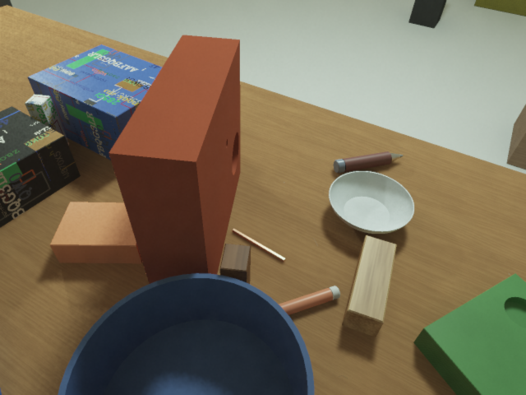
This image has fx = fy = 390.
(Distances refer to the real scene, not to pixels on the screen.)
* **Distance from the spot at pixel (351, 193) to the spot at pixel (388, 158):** 90 millimetres
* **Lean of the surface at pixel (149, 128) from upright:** 90 deg
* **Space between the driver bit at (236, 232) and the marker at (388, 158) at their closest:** 162 millimetres
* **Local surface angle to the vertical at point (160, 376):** 90 deg
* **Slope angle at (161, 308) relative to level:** 89 deg
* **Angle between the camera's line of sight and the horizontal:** 45 deg
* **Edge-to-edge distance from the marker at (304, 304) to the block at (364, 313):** 9 millimetres
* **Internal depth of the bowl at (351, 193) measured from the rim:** 24 millimetres
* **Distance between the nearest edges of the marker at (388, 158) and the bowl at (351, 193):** 30 millimetres
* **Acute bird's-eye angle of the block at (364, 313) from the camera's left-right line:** 69 deg
